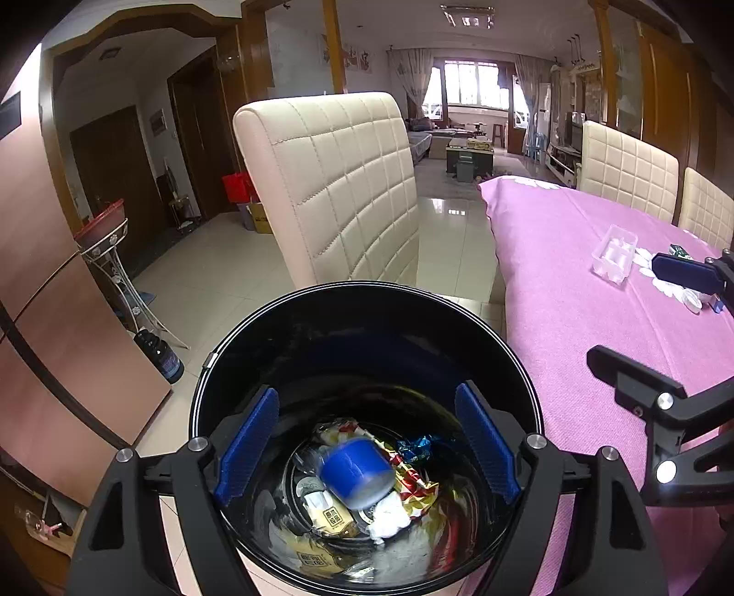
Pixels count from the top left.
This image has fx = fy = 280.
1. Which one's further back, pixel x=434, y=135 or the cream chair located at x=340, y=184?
I think pixel x=434, y=135.
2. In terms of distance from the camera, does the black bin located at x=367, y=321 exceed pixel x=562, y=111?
no
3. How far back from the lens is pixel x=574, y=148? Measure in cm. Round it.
275cm or so.
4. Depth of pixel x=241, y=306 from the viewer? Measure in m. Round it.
Somewhere near 1.58m.
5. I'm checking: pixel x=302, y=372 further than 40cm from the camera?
no
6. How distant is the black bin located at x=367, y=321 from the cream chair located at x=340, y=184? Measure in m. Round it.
They're about 0.20m apart.
